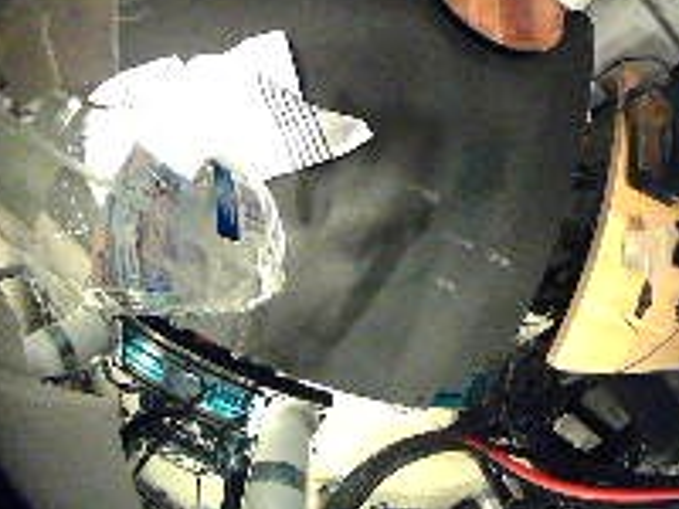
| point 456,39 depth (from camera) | 272 mm |
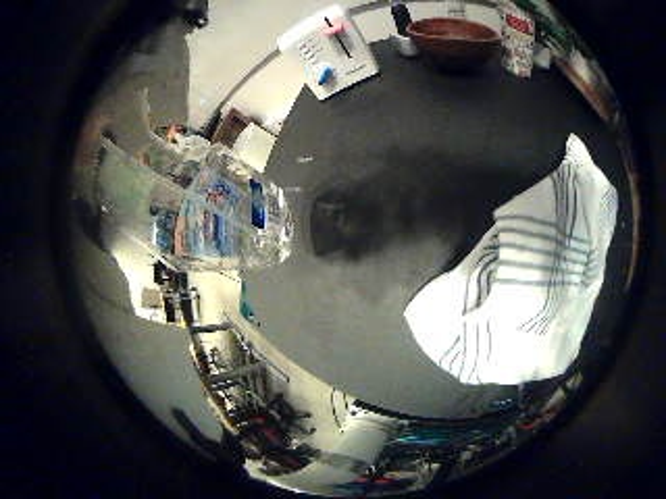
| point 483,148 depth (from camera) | 162 mm |
